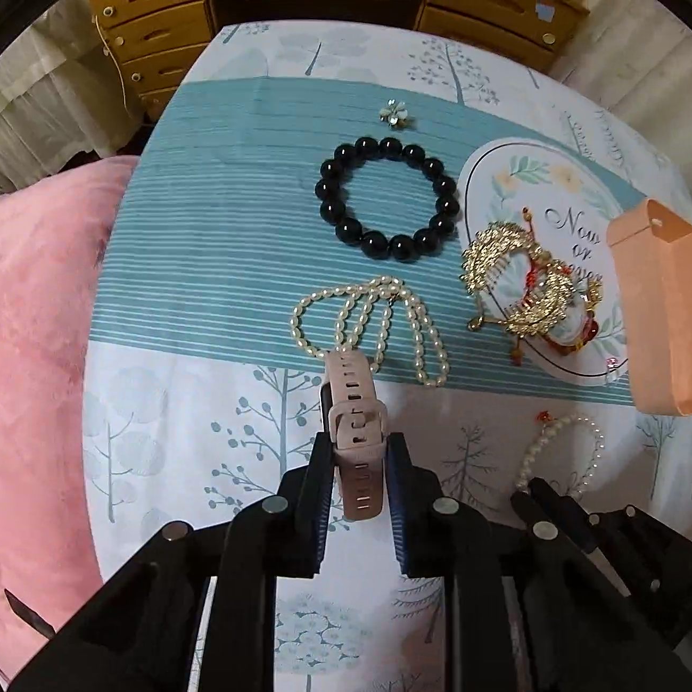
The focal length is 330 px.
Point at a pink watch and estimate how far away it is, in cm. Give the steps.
Location: (356, 419)
Endpoints: (330, 438), (387, 427)
Span in pixels = √((387 - 330)² + (438 - 427)²) = 58 px
Actual span ≈ 2.0 cm
Depth = focal length × actual span / span in pixels = 330 × 2.0 / 58 = 11.4 cm
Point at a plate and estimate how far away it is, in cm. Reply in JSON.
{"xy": [508, 176], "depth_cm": 19.5}
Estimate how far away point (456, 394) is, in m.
0.177
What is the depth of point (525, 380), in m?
0.182
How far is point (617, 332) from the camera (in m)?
0.193
